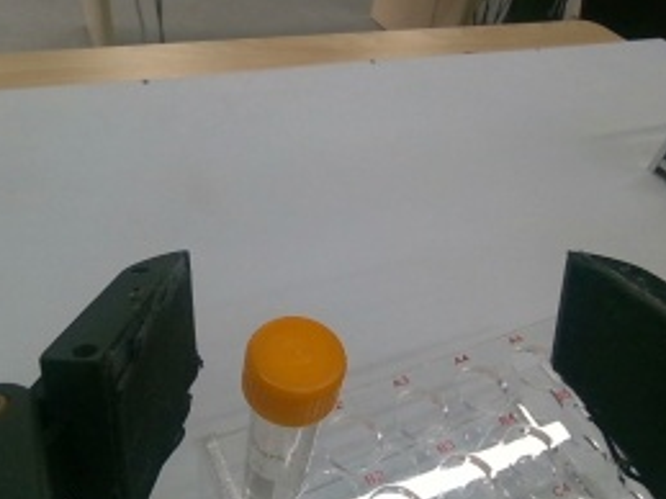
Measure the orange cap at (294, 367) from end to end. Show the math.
Real size ≈ 2.2 cm
Opposite edges: (281, 422), (306, 319)
Apparent size = √((306 - 281)² + (422 - 319)²) = 106 px
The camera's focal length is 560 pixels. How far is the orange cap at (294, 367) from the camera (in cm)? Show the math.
Distance from the camera = focal length · real size / apparent size = 560 · 2.2 / 106 = 11.6 cm
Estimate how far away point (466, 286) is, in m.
0.313
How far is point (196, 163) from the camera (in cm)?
35.8
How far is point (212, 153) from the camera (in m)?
0.368
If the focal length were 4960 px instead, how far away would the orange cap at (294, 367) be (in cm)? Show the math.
Distance from the camera = focal length · real size / apparent size = 4960 · 2.2 / 106 = 102.9 cm
